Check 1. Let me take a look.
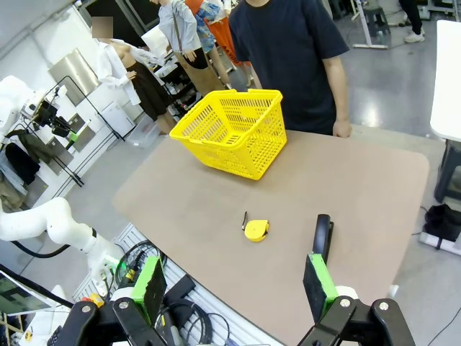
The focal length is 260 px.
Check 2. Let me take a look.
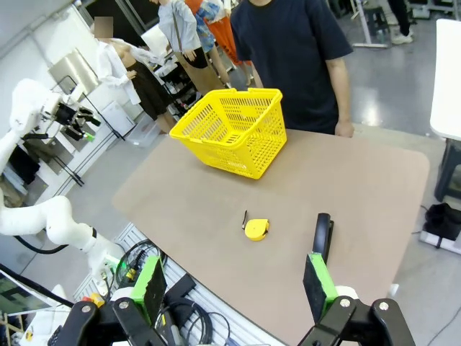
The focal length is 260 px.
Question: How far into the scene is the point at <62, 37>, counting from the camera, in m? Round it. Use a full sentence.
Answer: In camera coordinates, the point at <62, 37> has a depth of 3.4 meters.

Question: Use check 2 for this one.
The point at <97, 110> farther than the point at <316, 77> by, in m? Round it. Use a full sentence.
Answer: Compared with the point at <316, 77>, the point at <97, 110> is farther from the lens by 3.2 meters.

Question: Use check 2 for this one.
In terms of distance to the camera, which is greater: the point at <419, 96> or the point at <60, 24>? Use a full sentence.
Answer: Between the point at <419, 96> and the point at <60, 24>, the object deeper in the scene is the point at <60, 24>.

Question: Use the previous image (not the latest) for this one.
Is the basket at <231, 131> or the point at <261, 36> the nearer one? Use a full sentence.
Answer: Between the basket at <231, 131> and the point at <261, 36>, the one more in the foreground is the point at <261, 36>.

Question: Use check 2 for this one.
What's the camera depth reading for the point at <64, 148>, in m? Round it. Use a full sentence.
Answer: The estimated depth of the point at <64, 148> from the camera is 4.0 meters.

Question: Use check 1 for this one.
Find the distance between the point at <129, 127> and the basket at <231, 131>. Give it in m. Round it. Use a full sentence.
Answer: Measured in 3D, the distance from the point at <129, 127> to the basket at <231, 131> is 3.8 meters.

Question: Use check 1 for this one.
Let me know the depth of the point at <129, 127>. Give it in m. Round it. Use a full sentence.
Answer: From where the picture was taken, the point at <129, 127> is about 4.3 meters away.

